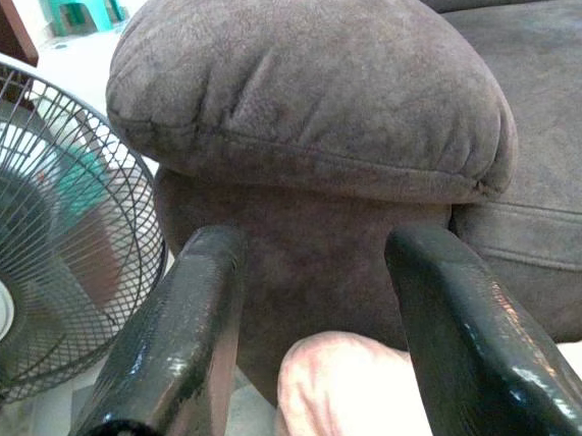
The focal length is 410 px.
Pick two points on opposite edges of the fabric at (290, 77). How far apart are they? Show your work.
Actual span ≈ 22.8 cm
Edge pixels: (113, 58), (505, 101)
Apparent span = √((505 − 113)² + (101 − 58)²) = 394 px
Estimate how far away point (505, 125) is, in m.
0.240
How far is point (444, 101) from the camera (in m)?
0.219
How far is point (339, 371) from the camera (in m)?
0.303
